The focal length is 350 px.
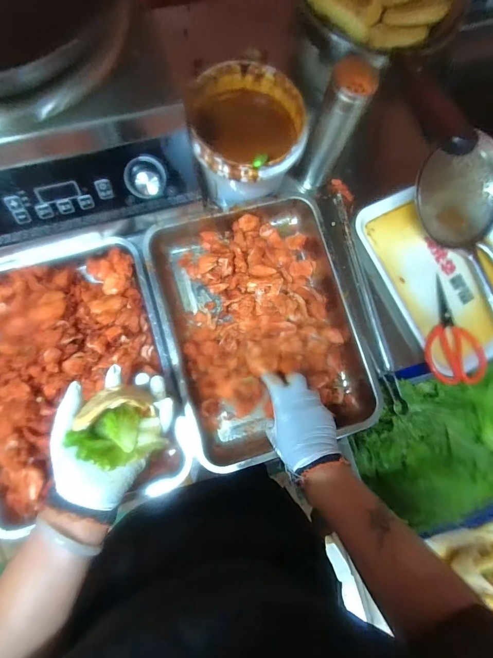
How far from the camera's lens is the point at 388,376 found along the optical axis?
23.26 inches

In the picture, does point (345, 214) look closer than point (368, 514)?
No

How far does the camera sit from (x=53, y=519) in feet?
1.119

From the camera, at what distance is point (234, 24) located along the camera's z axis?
78.4 cm

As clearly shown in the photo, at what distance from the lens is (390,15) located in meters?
0.610

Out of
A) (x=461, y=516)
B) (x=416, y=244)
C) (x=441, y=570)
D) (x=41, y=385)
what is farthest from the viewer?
(x=416, y=244)

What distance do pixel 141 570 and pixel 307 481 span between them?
0.210m

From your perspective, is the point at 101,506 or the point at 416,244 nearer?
the point at 101,506

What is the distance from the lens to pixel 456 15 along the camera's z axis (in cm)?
58.7

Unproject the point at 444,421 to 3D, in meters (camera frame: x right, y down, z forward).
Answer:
(0.364, 0.170, 0.636)

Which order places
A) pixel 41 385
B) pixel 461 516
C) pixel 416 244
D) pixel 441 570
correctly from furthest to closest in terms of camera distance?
pixel 416 244
pixel 461 516
pixel 41 385
pixel 441 570

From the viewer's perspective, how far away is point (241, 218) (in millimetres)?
593

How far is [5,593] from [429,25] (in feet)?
3.103

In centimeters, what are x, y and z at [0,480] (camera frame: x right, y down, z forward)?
(-36.0, 22.1, 50.7)

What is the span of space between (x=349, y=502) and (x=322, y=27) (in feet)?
2.418

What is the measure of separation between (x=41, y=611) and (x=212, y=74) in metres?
0.703

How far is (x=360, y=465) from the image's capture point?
2.132 ft

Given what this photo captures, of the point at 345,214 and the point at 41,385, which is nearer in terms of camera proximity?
the point at 41,385

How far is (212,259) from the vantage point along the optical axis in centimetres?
58.3

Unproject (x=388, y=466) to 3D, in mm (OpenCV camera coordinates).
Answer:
(264, 255, 644)

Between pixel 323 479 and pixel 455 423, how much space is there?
0.356 metres

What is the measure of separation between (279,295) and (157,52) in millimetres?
603

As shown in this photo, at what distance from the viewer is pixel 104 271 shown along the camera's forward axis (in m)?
0.563
